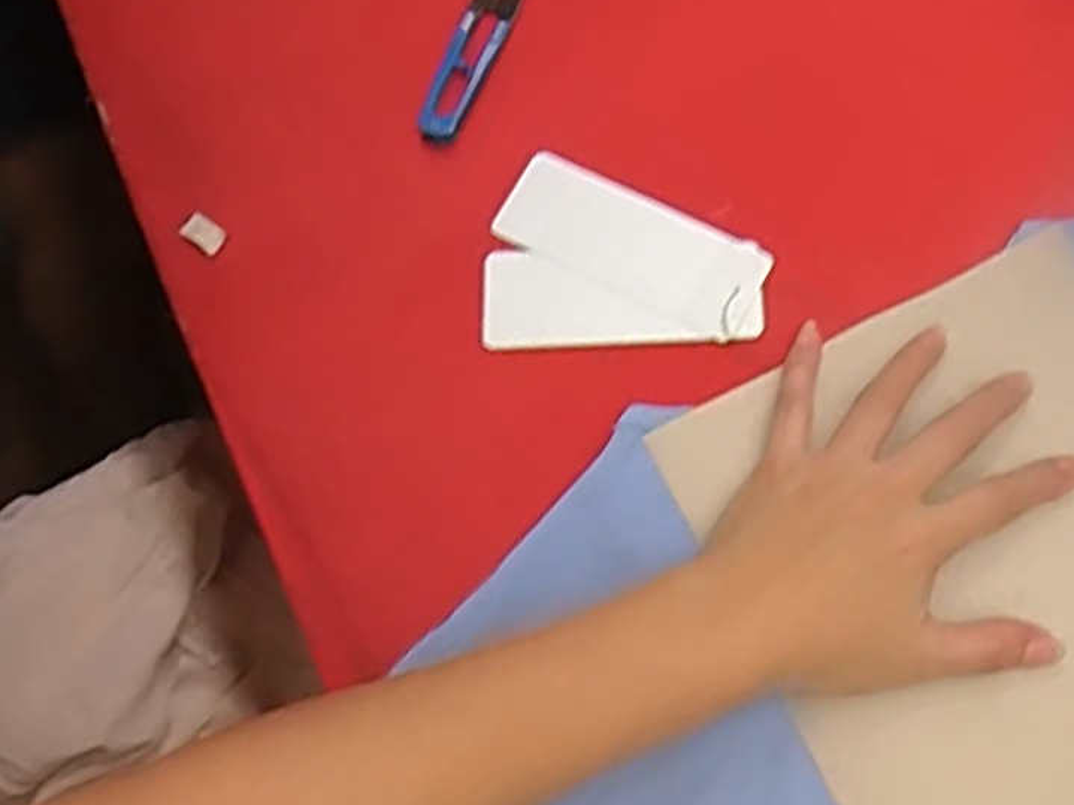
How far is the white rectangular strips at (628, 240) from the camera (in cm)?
47.3
